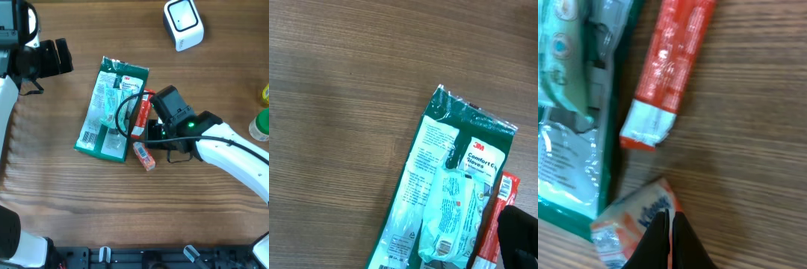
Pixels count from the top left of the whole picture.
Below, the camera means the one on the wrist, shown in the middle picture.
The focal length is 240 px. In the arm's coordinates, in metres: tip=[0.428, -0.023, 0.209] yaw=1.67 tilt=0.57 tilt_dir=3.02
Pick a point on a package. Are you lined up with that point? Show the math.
Package: at (446, 195)
Where the gripper would land: (345, 178)
Gap right in the image: about 0.117 m
Gap up in the image: about -0.017 m
Image right, in the arm's axes = (cos(yaw), sin(yaw)) = (cos(1.67), sin(1.67)) = (-0.099, 0.995)
Image up, in the arm's axes = (-sin(yaw), cos(yaw)) = (-0.995, -0.099)
Move = gap right * image right + gap up * image up = 0.117 * (-0.099, 0.995) + (-0.017) * (-0.995, -0.099) = (0.005, 0.118) m
New position = tip + move = (0.428, -0.023) + (0.005, 0.118) = (0.433, 0.095) m
Distance to move = sqrt(0.005^2 + 0.118^2) = 0.118 m
Lined up (within 0.02 m)? 0.118 >= 0.02, so no
